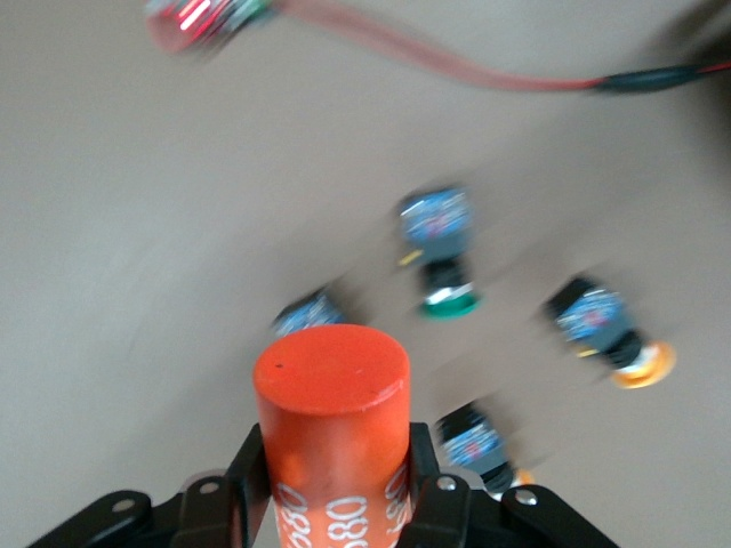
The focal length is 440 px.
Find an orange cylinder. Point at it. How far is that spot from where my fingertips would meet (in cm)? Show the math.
Where the fingertips would meet: at (341, 446), depth ≈ 16.4 cm
Orange cylinder: at (331, 383), depth ≈ 12.2 cm
Forward = object depth − fingertip depth = 12.2 − 16.4 = -4.2 cm
Right of the fingertips ≈ 0.0 cm
Down from the fingertips ≈ -3.4 cm
Total distance = √(forward² + right² + down²) = √((-4.2)² + 0.0² + (-3.4)²) = 5.4 cm
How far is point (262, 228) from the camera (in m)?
0.29
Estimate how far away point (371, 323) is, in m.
0.31
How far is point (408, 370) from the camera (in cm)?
12.9
